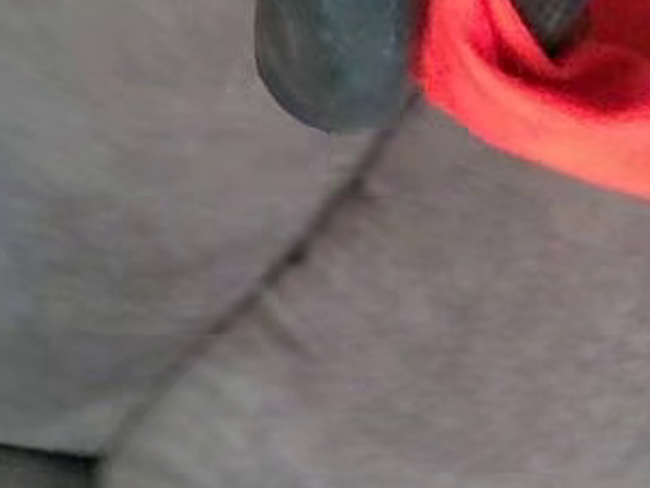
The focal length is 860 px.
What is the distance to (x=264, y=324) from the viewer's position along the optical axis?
47.9 centimetres

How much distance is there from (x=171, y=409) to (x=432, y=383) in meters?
0.223

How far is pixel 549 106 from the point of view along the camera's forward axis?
66 millimetres

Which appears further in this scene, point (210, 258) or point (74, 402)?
point (74, 402)

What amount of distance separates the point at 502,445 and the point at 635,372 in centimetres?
7.9

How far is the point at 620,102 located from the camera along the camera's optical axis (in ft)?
0.216

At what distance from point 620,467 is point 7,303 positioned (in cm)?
33.5

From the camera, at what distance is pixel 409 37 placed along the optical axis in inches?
2.65

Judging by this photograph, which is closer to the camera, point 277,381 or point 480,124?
point 480,124

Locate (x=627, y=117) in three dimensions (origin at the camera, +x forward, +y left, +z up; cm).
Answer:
(6.5, -2.4, 1.0)

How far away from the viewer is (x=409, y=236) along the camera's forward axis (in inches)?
15.32

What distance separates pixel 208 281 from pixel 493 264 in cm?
19.1

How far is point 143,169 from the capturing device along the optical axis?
16.66 inches

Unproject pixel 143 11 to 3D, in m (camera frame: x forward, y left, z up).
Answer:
(0.366, 0.078, 0.100)

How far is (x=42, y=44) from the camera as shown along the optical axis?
0.371 metres

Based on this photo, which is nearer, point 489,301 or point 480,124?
point 480,124

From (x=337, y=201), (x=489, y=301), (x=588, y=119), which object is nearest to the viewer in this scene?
(x=588, y=119)

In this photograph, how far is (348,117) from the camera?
8.2cm

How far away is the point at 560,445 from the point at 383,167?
6.01 inches

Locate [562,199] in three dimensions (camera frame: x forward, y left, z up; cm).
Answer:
(33.9, -9.6, 1.8)

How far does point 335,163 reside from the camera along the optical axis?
43.6 cm

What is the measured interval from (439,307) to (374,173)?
7.2 centimetres

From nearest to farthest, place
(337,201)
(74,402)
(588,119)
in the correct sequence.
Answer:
(588,119) < (337,201) < (74,402)
